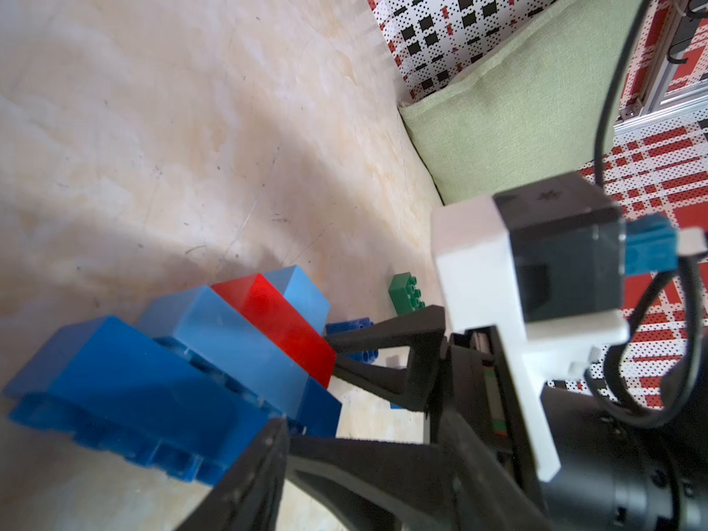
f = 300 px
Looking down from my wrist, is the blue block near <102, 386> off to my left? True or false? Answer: True.
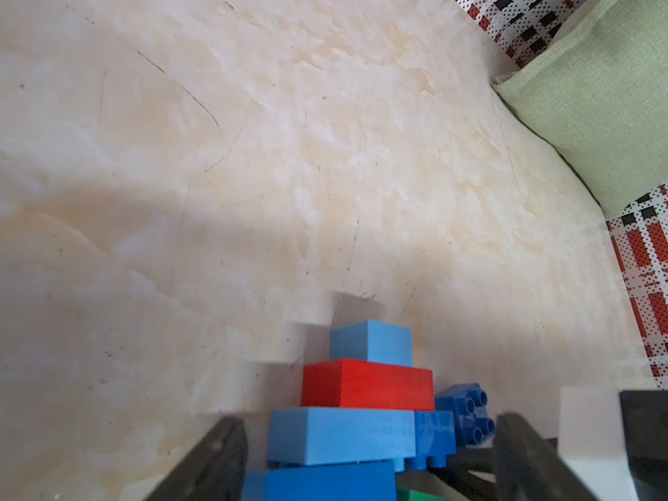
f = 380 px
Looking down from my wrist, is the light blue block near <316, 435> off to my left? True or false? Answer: True.
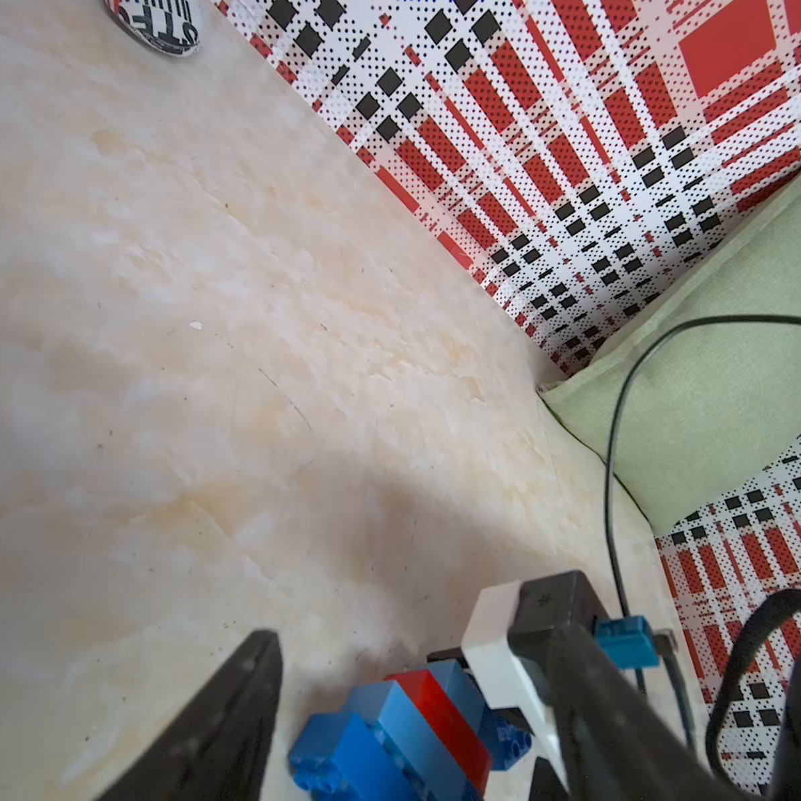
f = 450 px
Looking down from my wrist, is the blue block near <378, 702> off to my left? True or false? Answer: True.
